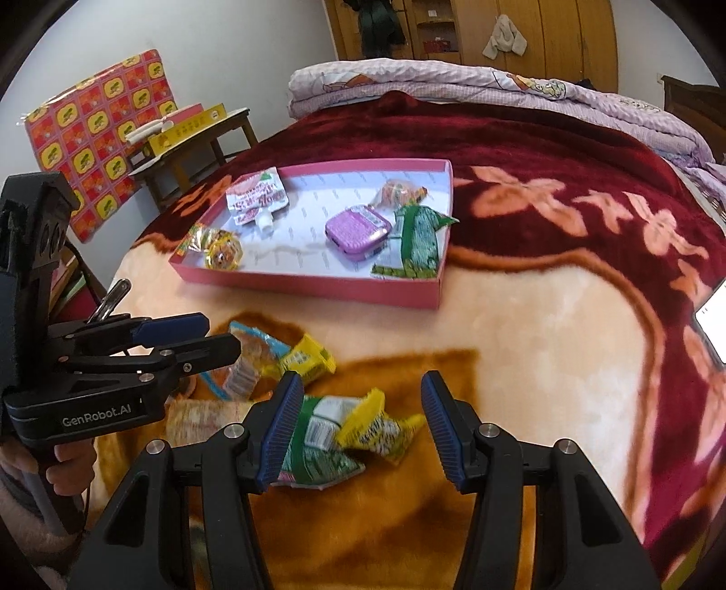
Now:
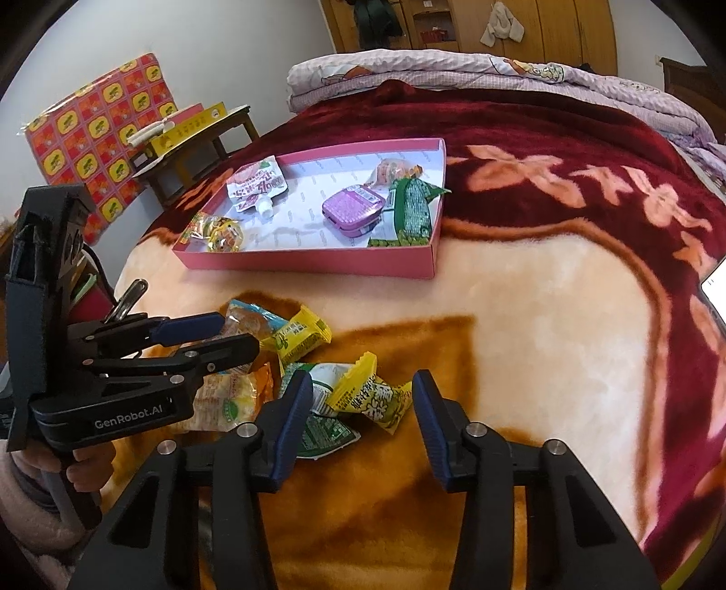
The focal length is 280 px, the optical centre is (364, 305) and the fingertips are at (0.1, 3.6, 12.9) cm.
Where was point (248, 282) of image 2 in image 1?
[248, 302]
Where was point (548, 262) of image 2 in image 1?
[551, 295]
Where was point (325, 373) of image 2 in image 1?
[332, 408]
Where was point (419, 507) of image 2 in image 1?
[422, 532]
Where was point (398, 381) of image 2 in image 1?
[403, 415]
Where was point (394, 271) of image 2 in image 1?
[399, 301]
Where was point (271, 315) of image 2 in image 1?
[273, 340]
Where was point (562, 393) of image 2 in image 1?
[559, 424]
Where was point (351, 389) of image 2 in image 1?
[359, 426]
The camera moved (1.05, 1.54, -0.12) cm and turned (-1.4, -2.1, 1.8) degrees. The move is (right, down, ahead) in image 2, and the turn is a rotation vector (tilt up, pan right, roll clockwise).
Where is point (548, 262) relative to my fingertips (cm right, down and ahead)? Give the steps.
Same point in image 1: (551, 295)
Lens distortion: too large to triangulate
Depth by eye ~ 17.4 cm
Right of the camera ~ 13.8 cm
Down from the camera ~ -3.2 cm
From the fingertips = (right, down, depth) - fingertips = (13.8, -3.2, 17.4) - (0.1, 3.6, 12.9) = (13.7, -6.8, 4.5) cm
Would the fingertips close on that exact spot? no
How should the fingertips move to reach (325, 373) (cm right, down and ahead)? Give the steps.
Same point in image 1: (332, 408)
Lens distortion: too large to triangulate
Depth by eye ~ 14.0 cm
Right of the camera = (x - centre x) * depth / focal length = (325 - 364) * 14.0 / 280 = -1.9 cm
Down from the camera = (y - centre y) * depth / focal length = (373 - 305) * 14.0 / 280 = 3.4 cm
From the fingertips = (right, down, depth) - fingertips = (-1.9, 3.4, 14.0) - (0.1, 3.6, 12.9) = (-2.0, -0.2, 1.1) cm
Would the fingertips close on that exact spot? maybe
